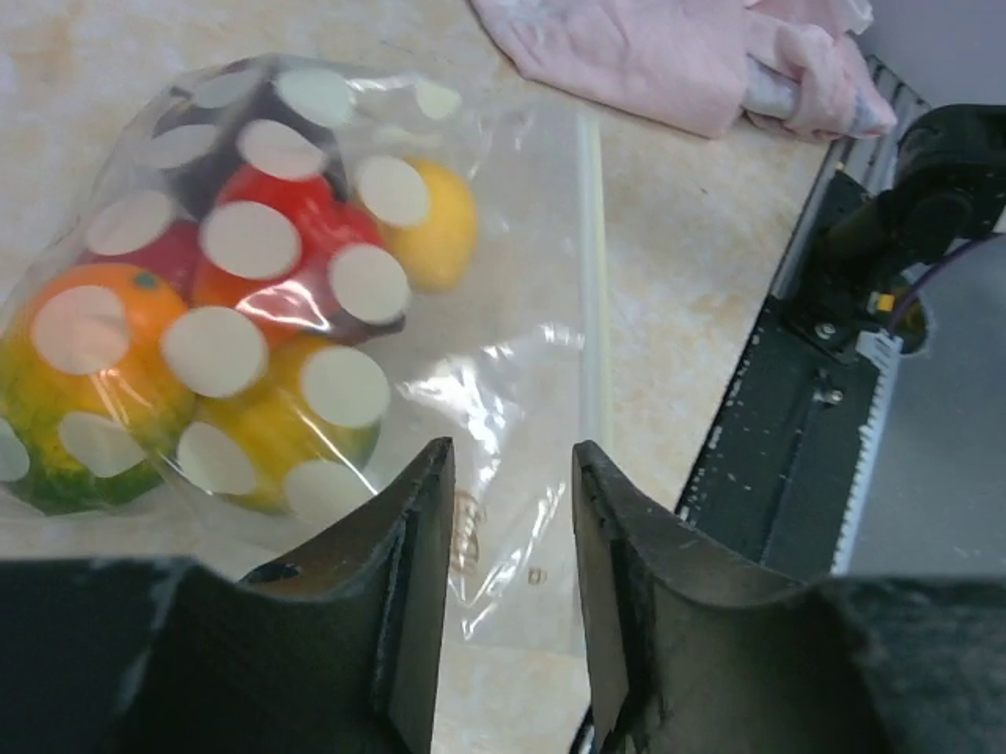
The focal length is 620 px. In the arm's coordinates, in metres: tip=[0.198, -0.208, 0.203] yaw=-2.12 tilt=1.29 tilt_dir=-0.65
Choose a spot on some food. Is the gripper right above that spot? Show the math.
Food: pixel (91, 401)
Going straight down, the gripper lands at: (398, 552)
Offset right in the picture: about -0.114 m
Offset up in the picture: about 0.025 m
Picture right, in the arm's axes = (cos(yaw), sin(yaw)) = (cos(-2.12), sin(-2.12)) = (-0.522, -0.853)
Picture up, in the arm's axes = (-sin(yaw), cos(yaw)) = (0.853, -0.522)
Move = offset right * picture right + offset up * picture up = -0.114 * (-0.522, -0.853) + 0.025 * (0.853, -0.522) = (0.081, 0.084) m
Target = tip + move = (0.198, -0.208) + (0.081, 0.084) = (0.279, -0.124) m
Distance to move = sqrt(0.081^2 + 0.084^2) = 0.117 m
Lined up (within 0.02 m)? 0.117 >= 0.02, so no
